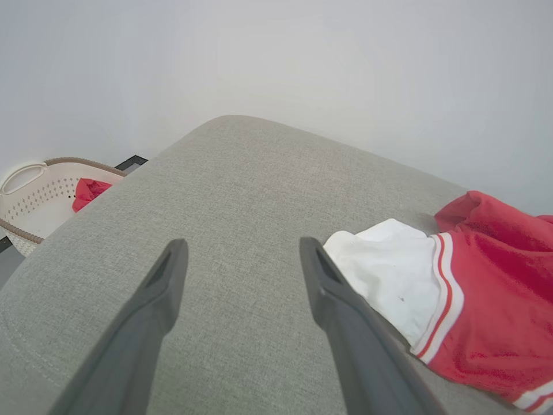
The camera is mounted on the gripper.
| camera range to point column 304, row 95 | 67 centimetres |
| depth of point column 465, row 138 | 64 centimetres |
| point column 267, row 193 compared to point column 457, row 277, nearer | point column 457, row 277 |
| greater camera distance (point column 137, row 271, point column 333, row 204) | point column 333, row 204 |
